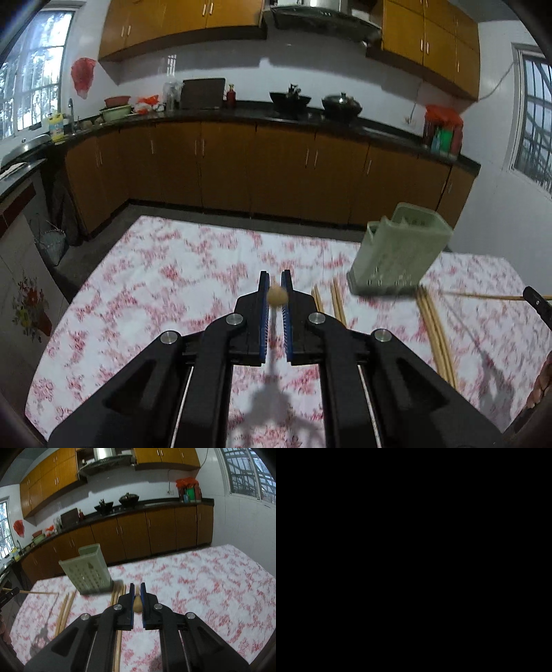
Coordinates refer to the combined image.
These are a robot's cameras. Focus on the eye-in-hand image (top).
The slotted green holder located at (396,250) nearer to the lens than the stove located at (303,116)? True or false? true
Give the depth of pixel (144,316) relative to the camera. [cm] Estimated at 23.3 centimetres.
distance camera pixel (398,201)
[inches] That's 57.2 inches.
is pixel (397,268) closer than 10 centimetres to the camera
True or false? false
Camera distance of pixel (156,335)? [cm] Approximately 21.4 centimetres.
